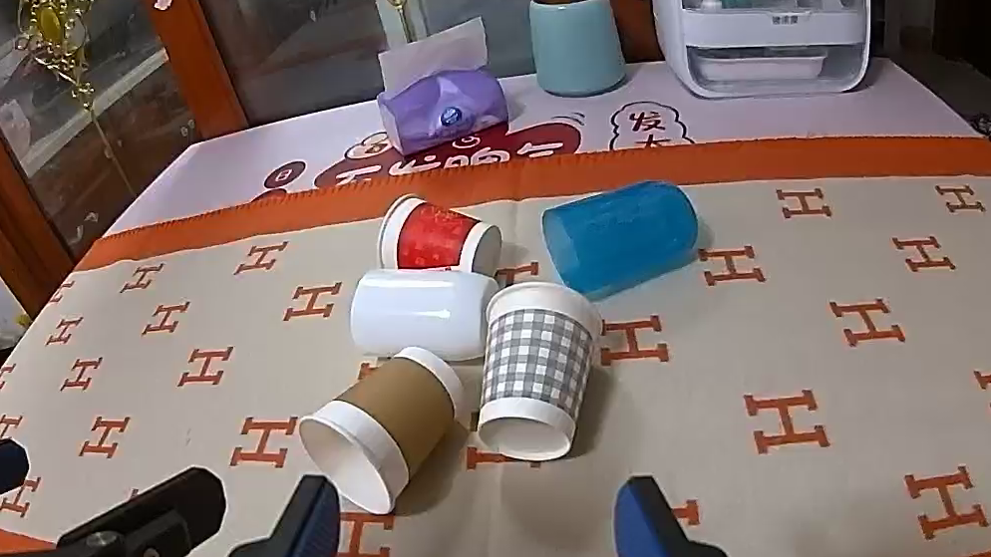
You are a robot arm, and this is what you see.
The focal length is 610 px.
Were the wrist camera rolled upside down about its lens axis, would the teal canister near column 576, row 50 show up to the right or left of the red cup near column 422, row 234?
Answer:
left
Which of the teal canister near column 576, row 50 or the red cup near column 422, row 234 could the wrist camera touch with a longer straight move?
Answer:
the teal canister
Someone behind the camera has a finger on the red cup near column 422, row 234. Should I tell them to slide it right or left to reach the teal canister near column 576, row 50?
Answer:
right
With one ping from a sonar on the camera, would it pick up the echo off the red cup near column 422, row 234 before the one off the teal canister near column 576, row 50?
Answer:
yes
Once the picture is rotated 180 degrees, which would have the smaller top-origin y pixel value, the teal canister near column 576, row 50 or the red cup near column 422, row 234?
Answer:
the red cup
